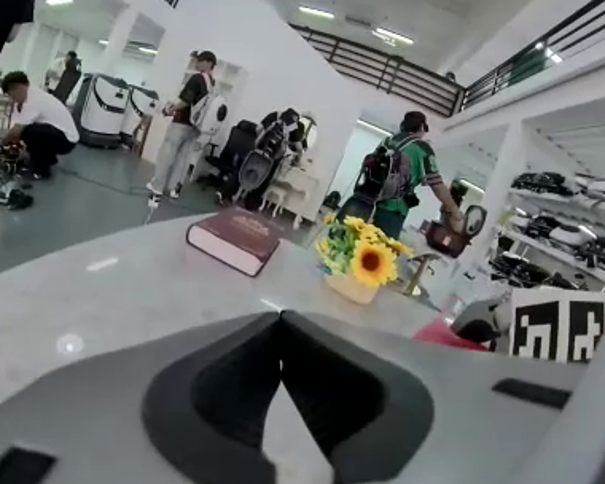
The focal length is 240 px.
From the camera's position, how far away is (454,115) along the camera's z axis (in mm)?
3772

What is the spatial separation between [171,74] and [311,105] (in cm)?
238.4

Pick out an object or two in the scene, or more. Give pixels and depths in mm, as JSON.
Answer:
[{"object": "book", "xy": [236, 239], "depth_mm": 451}]

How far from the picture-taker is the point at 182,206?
2.361 meters

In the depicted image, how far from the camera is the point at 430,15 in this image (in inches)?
141.46

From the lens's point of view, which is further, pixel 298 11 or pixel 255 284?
pixel 298 11

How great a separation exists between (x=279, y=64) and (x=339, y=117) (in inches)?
48.38

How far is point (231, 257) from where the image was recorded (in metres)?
0.436

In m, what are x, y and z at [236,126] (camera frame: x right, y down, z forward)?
(-0.977, -1.715, 3.234)

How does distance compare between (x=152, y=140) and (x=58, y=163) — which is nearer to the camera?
(x=58, y=163)

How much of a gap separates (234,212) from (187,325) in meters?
0.351

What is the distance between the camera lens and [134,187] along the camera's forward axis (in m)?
2.204

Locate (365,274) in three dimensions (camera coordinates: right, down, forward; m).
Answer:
(0.126, 0.067, 0.488)

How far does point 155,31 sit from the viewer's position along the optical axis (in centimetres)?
279.5

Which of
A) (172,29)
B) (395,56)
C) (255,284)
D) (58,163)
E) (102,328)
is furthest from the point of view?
(395,56)

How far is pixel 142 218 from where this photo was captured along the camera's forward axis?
1779 millimetres

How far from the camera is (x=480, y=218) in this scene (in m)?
1.793

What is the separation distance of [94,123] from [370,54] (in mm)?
5191
